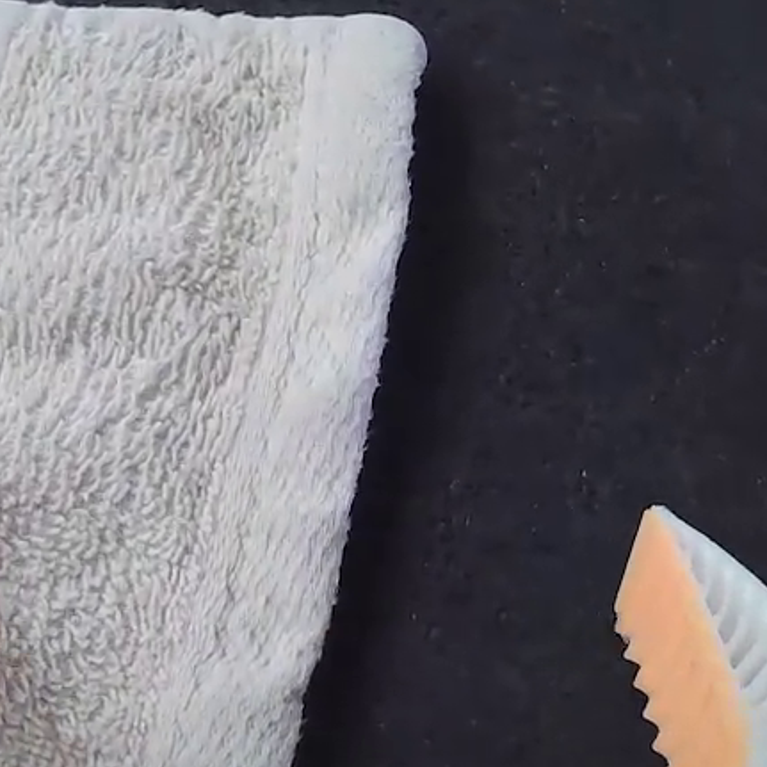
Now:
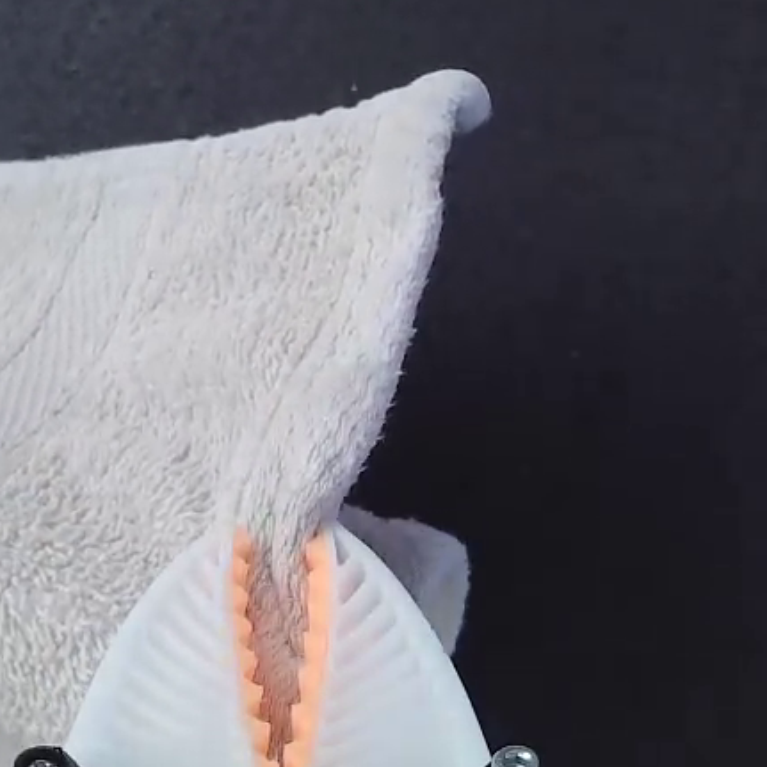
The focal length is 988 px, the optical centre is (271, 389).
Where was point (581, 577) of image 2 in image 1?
out of view
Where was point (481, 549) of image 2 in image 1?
out of view
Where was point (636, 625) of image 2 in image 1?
out of view
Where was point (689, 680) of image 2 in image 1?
out of view
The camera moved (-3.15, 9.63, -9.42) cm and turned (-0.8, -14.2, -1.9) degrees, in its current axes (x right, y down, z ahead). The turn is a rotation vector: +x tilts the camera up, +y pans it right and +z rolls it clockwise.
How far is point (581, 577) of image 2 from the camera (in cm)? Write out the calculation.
Same point in image 1: out of view, so can't triangulate
Estimated depth: about 17.8 cm
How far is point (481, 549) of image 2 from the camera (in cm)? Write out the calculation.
Same point in image 1: out of view, so can't triangulate
Estimated depth: about 18.5 cm
